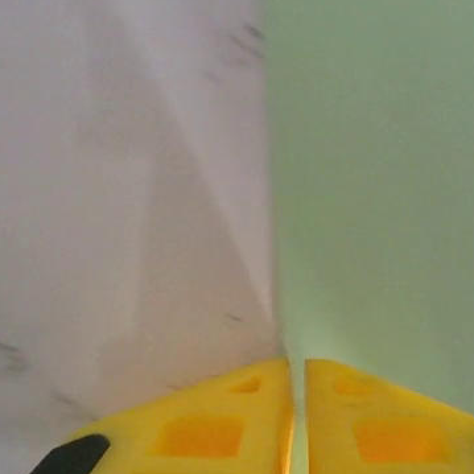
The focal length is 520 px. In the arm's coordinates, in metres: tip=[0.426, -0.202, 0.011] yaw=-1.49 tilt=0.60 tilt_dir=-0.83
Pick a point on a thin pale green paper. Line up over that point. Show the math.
Thin pale green paper: at (468, 104)
Going straight down, the gripper lands at: (296, 385)
Offset right in the image ≈ 0.037 m
Offset up in the image ≈ 0.051 m
Image right, in the arm's axes = (cos(yaw), sin(yaw)) = (cos(-1.49), sin(-1.49)) = (0.081, -0.997)
Image up, in the arm's axes = (-sin(yaw), cos(yaw)) = (0.997, 0.081)
Move = offset right * image right + offset up * image up = 0.037 * (0.081, -0.997) + 0.051 * (0.997, 0.081) = (0.054, -0.033) m
New position = tip + move = (0.426, -0.202) + (0.054, -0.033) = (0.480, -0.235) m
Length of the move = sqrt(0.054^2 + (-0.033)^2) = 0.063 m
Lined up before moving (within 0.02 m)? 0.063 >= 0.02, so no
